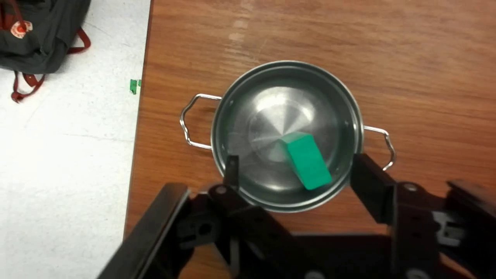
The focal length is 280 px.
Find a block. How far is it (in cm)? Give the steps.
Location: (309, 161)
Edges: (292, 132), (320, 186)
Size in the image = √((320 − 292)² + (186 − 132)²) = 61 px
Physical size ≈ 4.0 cm
Distance = focal length × physical size ÷ size in the image = 280 × 4.0 ÷ 61 = 18.4 cm
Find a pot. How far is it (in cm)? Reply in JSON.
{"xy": [267, 155], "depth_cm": 20.4}
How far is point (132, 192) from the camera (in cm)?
21.1
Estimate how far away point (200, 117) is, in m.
0.211
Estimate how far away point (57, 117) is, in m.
0.951
